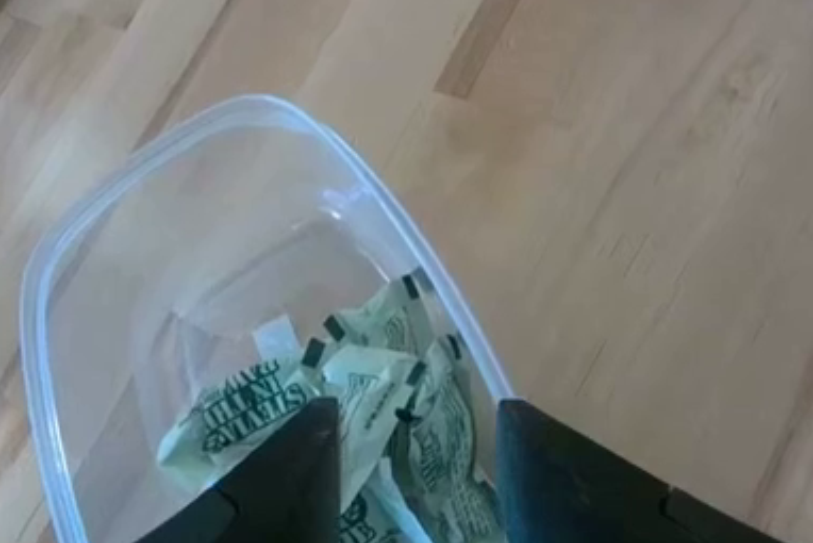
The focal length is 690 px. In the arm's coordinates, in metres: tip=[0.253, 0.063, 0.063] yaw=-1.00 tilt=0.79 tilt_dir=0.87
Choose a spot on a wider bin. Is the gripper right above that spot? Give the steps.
Wider bin: pixel (245, 231)
Going straight down, the gripper lands at: (464, 473)
Error right in the picture ~ -0.065 m
Error up in the picture ~ 0.080 m
Picture right, in the arm's axes = (cos(yaw), sin(yaw)) = (cos(-1.00), sin(-1.00)) = (0.540, -0.841)
Picture up, in the arm's axes = (-sin(yaw), cos(yaw)) = (0.841, 0.540)
Move = error right * picture right + error up * picture up = -0.065 * (0.540, -0.841) + 0.080 * (0.841, 0.540) = (0.032, 0.098) m
Goal = tip + move = (0.253, 0.063) + (0.032, 0.098) = (0.285, 0.161) m
Distance to move = sqrt(0.032**2 + 0.098**2) = 0.103 m
Lined up (within 0.02 m)? 0.103 >= 0.02, so no
